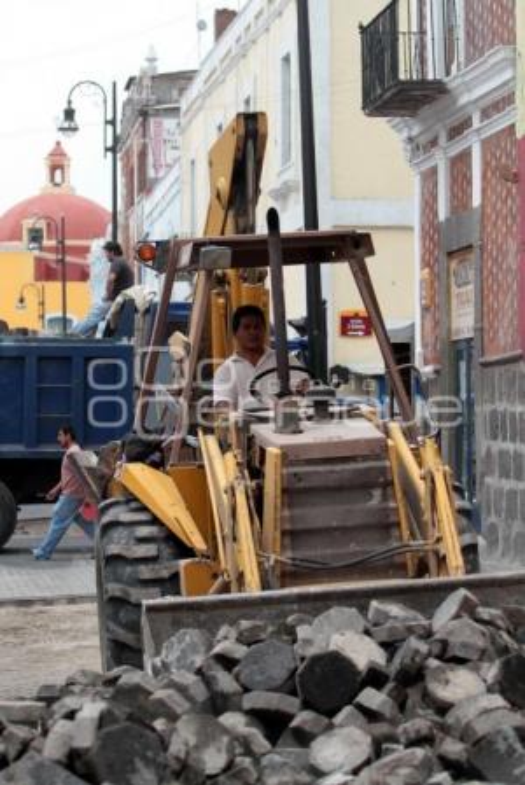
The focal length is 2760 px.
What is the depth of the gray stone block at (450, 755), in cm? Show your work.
Opposite edges: (452, 736), (452, 772)
Actual size ≈ 12.9 cm
Size in pixels = 772 - 736 = 36 px
Distance = focal length * actual size / size in pixels = 2760 * 12.9 / 36 = 989.0 cm
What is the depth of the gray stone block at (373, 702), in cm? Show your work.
Opposite edges: (359, 693), (396, 722)
Actual size ≈ 18.6 cm
Size in pixels = sqrt((396 - 359)^2 + (722 - 693)^2) = 47 px
Distance = focal length * actual size / size in pixels = 2760 * 18.6 / 47 = 1092.3 cm
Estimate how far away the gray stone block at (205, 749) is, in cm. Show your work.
Opposite edges: (168, 750), (234, 750)
Actual size ≈ 24.4 cm
Size in pixels = 234 - 168 = 66 px
Distance = focal length * actual size / size in pixels = 2760 * 24.4 / 66 = 1020.4 cm
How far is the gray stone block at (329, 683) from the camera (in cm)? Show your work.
Opposite edges: (329, 650), (329, 716)
Actual size ≈ 26.8 cm
Size in pixels = 716 - 650 = 66 px
Distance = focal length * actual size / size in pixels = 2760 * 26.8 / 66 = 1120.7 cm
